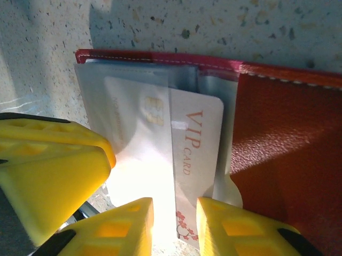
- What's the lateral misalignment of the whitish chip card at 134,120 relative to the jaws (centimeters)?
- 1.8 centimeters left
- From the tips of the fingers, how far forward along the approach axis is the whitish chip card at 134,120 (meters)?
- 0.018 meters
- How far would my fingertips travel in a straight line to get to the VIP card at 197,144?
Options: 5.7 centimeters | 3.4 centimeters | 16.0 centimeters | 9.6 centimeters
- 3.4 centimeters
